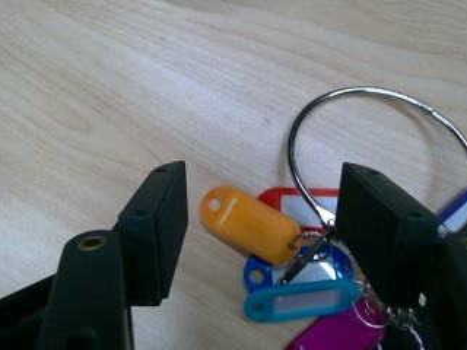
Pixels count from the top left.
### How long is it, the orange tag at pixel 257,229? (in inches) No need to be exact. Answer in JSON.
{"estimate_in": 2}

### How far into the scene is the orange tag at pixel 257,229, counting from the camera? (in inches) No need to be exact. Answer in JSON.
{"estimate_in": 5}

